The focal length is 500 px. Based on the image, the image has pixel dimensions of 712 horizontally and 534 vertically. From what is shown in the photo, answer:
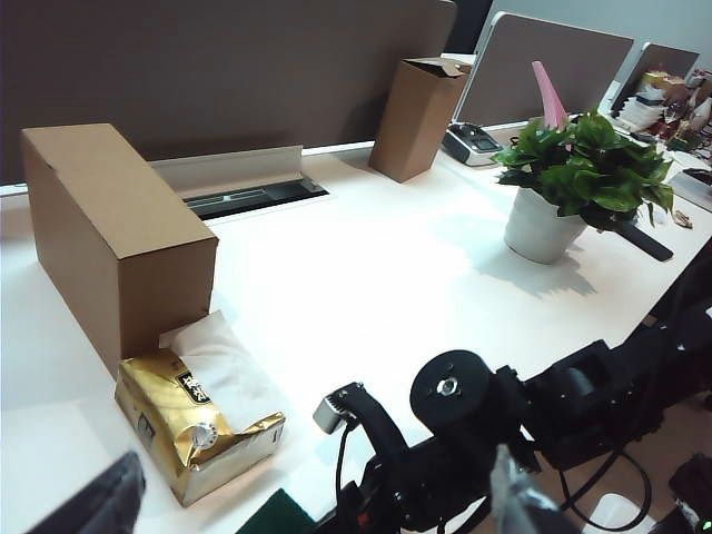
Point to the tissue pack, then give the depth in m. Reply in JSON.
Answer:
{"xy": [201, 427], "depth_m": 0.436}

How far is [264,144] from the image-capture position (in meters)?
0.967

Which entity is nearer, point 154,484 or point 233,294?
point 154,484

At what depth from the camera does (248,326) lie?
25.13 inches

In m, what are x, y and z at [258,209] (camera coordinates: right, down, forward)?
(-0.184, -0.101, 0.867)

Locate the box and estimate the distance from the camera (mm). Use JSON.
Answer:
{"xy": [117, 238], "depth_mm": 429}

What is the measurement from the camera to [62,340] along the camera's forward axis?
1.772 feet

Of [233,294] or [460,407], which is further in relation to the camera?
[233,294]

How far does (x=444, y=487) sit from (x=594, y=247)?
3.092 feet

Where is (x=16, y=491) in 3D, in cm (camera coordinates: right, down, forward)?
(-28.5, 18.2, 41.1)

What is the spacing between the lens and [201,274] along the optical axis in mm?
487

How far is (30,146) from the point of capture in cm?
50.8

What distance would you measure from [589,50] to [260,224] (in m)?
1.412

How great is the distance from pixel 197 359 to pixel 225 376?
1.25 inches

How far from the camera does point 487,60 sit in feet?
4.407

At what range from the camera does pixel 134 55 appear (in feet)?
2.269

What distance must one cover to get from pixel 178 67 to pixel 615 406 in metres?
0.714

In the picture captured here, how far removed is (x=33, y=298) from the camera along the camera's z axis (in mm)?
572

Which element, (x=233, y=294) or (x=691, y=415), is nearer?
(x=233, y=294)
